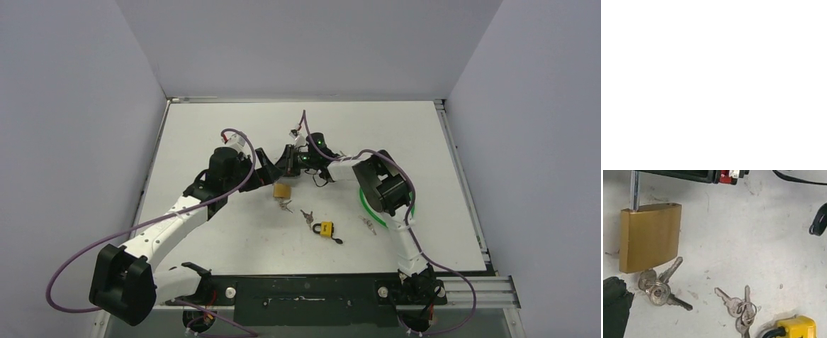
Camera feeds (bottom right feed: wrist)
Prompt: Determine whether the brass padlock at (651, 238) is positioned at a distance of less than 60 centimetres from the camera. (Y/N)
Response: Y

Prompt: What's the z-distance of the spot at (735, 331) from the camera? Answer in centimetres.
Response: About 34 centimetres

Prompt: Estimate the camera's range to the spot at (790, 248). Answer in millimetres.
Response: About 378 millimetres

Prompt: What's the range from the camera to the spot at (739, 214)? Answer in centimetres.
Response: About 34 centimetres

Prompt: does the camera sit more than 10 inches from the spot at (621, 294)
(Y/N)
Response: N

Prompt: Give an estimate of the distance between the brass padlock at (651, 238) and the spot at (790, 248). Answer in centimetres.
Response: About 18 centimetres

